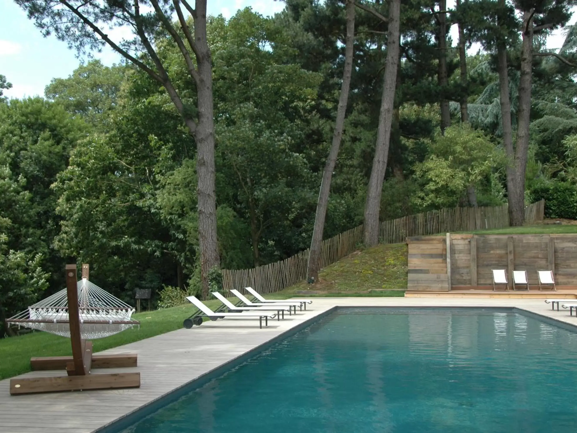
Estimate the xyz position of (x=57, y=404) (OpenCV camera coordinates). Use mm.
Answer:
(-2153, 1749, 5995)

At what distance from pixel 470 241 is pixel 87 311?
1556cm

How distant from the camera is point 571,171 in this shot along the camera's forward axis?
2332 cm

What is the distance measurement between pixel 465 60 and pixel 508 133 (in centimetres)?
419

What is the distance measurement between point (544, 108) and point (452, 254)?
1744 cm

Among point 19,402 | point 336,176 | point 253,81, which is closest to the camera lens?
point 19,402

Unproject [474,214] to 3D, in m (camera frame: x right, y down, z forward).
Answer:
(8.02, -0.07, 28.00)

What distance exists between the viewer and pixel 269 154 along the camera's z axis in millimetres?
23288

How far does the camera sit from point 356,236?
25.6 m

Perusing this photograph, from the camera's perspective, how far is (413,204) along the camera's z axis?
27.4 meters

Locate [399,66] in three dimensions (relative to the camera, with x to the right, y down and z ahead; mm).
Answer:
(5032, -6766, 29337)

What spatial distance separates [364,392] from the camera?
7444 millimetres

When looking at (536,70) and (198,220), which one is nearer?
(198,220)

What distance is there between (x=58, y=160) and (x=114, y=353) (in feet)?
77.7

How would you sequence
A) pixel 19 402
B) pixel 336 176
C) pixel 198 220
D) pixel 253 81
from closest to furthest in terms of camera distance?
pixel 19 402
pixel 198 220
pixel 253 81
pixel 336 176

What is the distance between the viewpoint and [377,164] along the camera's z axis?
24.2 meters

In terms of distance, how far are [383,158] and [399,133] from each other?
17.4 feet

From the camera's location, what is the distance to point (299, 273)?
2326 centimetres

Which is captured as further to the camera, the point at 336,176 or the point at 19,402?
the point at 336,176

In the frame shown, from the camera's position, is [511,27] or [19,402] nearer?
[19,402]

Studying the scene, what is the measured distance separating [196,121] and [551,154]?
72.1 feet

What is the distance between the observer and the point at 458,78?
29.0 metres

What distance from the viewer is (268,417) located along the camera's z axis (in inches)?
254
